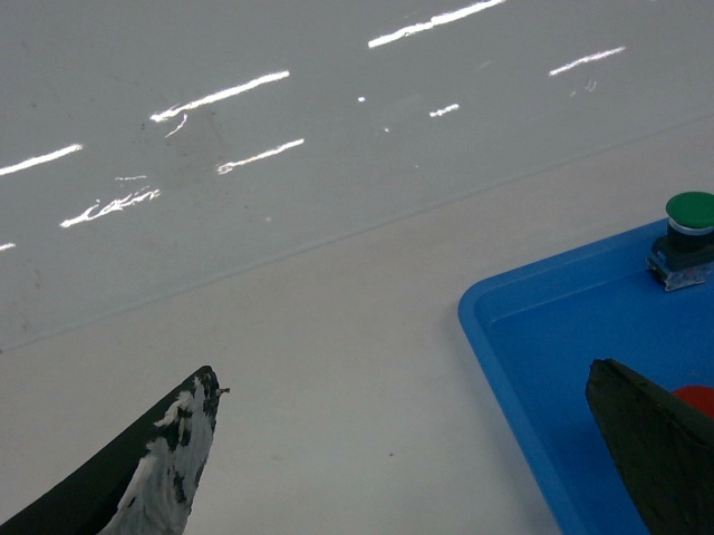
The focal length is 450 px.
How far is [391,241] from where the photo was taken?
0.506 meters

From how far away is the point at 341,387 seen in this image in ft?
1.262

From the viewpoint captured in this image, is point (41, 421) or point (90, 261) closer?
point (41, 421)

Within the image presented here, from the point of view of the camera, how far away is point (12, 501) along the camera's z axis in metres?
0.390

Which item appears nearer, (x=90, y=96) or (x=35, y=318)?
(x=90, y=96)

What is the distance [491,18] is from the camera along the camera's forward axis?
471mm

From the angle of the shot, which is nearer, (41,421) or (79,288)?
(41,421)

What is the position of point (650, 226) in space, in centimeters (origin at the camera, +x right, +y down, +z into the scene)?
(23.7, -4.6, 37.7)

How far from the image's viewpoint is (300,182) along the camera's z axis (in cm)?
51.4

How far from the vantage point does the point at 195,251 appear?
0.531 m

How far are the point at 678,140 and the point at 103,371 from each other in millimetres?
682

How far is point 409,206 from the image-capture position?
1.750 ft

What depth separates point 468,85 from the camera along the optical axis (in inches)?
19.44

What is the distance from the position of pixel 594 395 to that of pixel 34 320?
0.627 meters

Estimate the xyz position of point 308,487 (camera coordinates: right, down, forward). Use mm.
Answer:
(-45, 154, 332)

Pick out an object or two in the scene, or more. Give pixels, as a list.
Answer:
- red button (698, 399)

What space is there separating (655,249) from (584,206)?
0.119 m

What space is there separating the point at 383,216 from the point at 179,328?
0.263 meters
